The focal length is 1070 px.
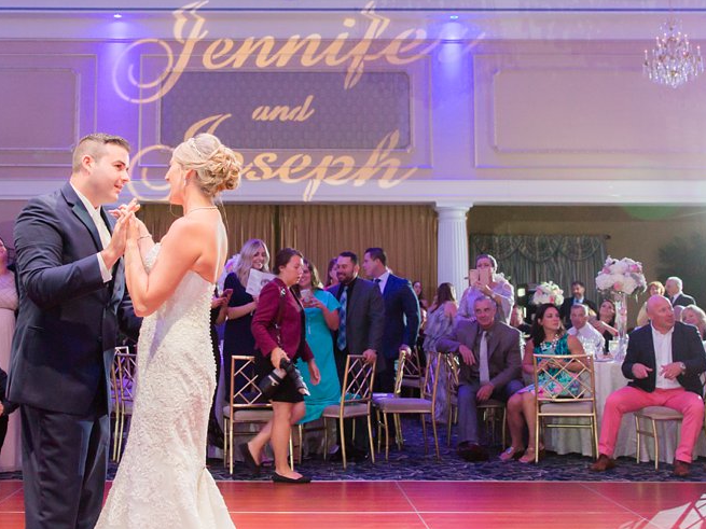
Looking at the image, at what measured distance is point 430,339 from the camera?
8565 millimetres

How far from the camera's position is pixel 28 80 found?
12.5m

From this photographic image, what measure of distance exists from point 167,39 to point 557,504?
8.58 meters

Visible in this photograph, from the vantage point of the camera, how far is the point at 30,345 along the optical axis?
281 centimetres

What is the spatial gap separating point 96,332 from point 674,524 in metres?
3.31

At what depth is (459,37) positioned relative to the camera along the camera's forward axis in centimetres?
1290

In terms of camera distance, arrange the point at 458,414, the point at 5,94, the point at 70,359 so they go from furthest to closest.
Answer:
the point at 5,94, the point at 458,414, the point at 70,359

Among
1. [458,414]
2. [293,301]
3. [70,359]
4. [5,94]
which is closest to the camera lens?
[70,359]

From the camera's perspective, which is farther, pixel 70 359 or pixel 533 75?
pixel 533 75

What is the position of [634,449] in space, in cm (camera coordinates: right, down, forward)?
(190, 125, 760)

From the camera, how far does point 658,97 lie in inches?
516

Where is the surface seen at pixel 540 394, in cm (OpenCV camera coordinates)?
(124, 85, 734)

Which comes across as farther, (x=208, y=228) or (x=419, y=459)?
(x=419, y=459)

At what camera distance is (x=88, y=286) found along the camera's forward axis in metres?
2.71

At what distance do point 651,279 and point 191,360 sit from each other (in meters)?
14.0

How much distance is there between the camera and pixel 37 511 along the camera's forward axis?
284 centimetres

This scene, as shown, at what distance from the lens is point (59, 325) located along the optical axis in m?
2.84

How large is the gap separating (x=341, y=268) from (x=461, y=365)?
4.29ft

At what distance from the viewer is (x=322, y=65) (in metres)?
12.9

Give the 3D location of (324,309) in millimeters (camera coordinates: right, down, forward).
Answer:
(-186, 283, 6912)

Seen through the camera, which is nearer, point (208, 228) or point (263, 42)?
point (208, 228)

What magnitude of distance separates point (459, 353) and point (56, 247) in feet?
16.4

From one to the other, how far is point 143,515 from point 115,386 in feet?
13.4
